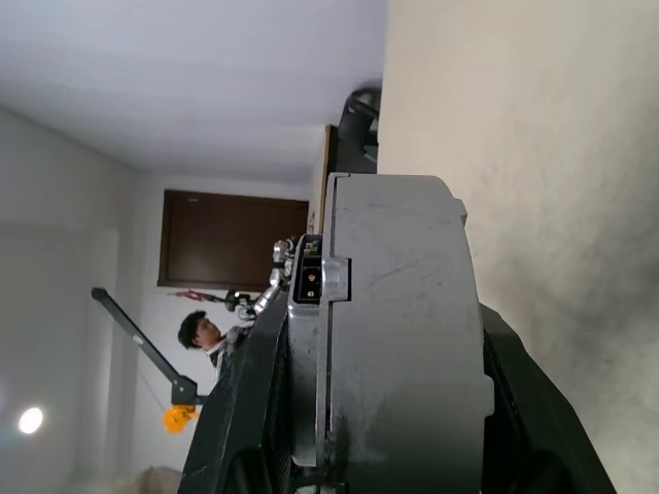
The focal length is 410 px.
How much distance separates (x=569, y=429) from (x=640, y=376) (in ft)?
0.386

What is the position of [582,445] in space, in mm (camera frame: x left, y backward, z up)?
(-39, -60, -29)

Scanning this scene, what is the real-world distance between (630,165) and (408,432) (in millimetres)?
161

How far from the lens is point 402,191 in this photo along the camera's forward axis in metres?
0.089

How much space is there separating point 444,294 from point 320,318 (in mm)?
22

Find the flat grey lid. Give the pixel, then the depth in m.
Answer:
[407,340], 0.066 m

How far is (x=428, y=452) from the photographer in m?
0.062

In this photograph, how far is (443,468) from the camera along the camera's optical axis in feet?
0.201

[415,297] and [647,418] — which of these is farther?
[647,418]

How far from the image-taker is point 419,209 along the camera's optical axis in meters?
0.084

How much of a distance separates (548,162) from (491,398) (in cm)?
19.0

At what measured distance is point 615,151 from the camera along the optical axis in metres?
0.169

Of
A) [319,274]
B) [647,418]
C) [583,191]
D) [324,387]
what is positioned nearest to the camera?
[324,387]

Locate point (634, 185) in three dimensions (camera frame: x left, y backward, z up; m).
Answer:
(-0.123, -0.159, 0.025)

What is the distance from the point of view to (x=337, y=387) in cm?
6.4

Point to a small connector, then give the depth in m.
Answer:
[307, 279], 0.085 m

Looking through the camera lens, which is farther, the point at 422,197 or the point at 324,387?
the point at 422,197

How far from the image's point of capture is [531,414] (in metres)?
0.062

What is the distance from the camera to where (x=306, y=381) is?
0.073 metres
